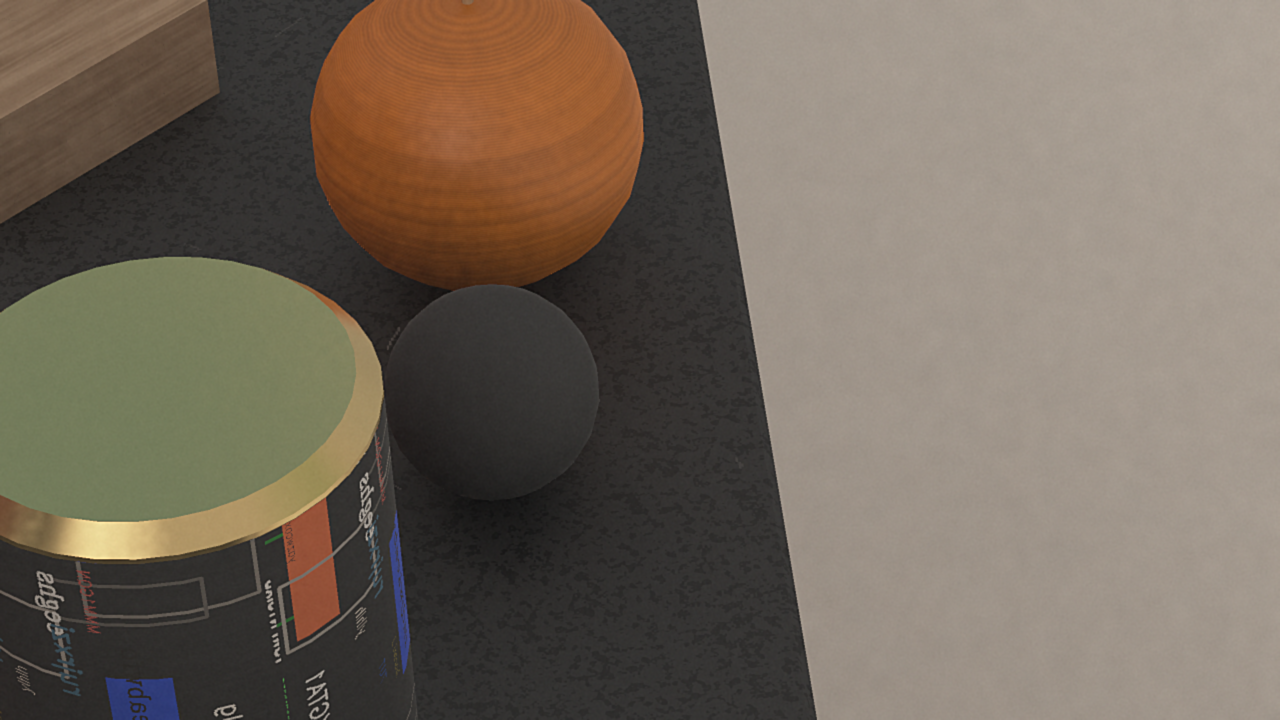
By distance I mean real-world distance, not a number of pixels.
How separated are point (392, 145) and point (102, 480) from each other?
18.4 cm

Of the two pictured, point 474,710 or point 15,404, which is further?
point 474,710

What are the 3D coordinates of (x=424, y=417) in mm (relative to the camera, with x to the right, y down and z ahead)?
(-42, 11, 667)

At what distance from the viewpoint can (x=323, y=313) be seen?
0.563m

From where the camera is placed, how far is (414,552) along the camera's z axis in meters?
0.680

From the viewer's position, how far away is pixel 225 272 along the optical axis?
1.878 feet

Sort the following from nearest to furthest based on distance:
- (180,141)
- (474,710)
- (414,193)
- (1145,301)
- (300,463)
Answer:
(300,463) < (474,710) < (414,193) < (180,141) < (1145,301)

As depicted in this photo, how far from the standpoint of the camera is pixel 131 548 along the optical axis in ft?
1.722

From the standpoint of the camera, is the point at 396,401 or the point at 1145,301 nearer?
the point at 396,401

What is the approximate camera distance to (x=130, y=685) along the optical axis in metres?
0.542

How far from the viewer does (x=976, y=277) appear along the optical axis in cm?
184.3

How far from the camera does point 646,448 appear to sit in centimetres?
70.2

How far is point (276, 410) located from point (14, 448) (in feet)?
0.135

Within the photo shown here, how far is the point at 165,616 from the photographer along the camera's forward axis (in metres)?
0.533

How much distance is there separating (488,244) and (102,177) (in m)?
0.116

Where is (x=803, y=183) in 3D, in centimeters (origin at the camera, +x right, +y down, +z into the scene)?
(9.1, -9.8, 191.2)

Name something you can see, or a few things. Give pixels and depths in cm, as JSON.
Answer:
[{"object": "ball", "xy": [491, 392], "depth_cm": 66.3}]

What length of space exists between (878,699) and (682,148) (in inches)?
33.55
